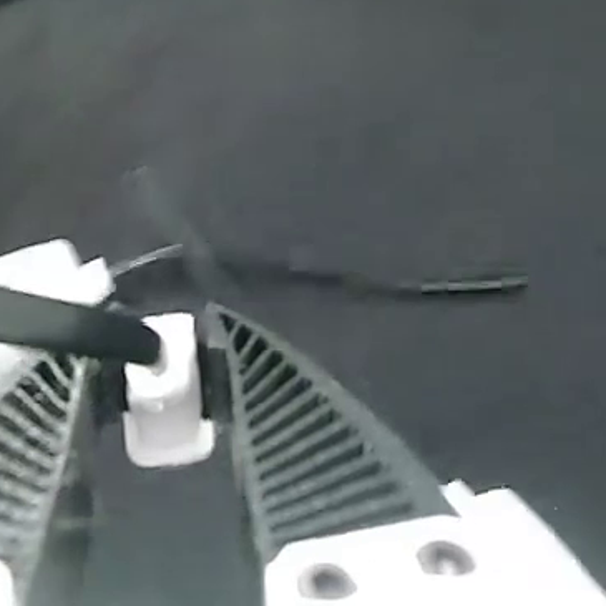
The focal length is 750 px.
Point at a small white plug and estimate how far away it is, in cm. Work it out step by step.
Location: (168, 404)
Edge pixels: (125, 396), (200, 385)
Span in pixels = sqrt((200 - 125)**2 + (396 - 385)**2) = 76 px
Actual span ~ 1.2 cm
Distance = focal length * actual span / span in pixels = 750 * 1.2 / 76 = 11.8 cm
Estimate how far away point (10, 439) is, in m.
0.097
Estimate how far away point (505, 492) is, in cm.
21.0
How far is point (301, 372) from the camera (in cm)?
10.7
